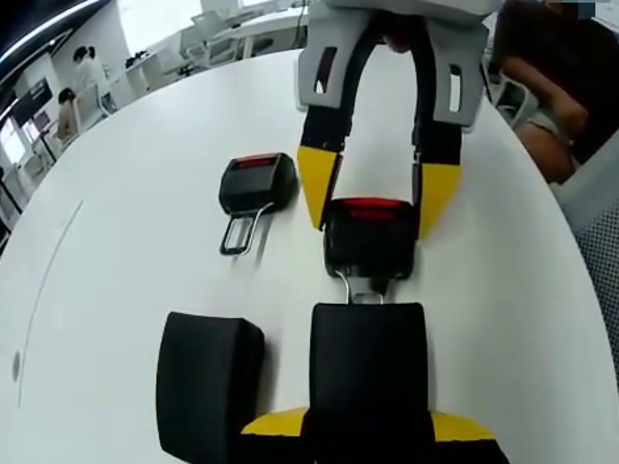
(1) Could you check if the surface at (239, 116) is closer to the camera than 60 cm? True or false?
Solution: true
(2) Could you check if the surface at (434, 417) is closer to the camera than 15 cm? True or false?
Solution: true
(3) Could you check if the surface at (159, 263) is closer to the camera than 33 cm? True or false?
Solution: true
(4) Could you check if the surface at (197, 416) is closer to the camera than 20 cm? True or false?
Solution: true
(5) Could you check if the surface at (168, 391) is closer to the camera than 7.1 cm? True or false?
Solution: false
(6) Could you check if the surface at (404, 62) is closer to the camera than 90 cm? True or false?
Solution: true
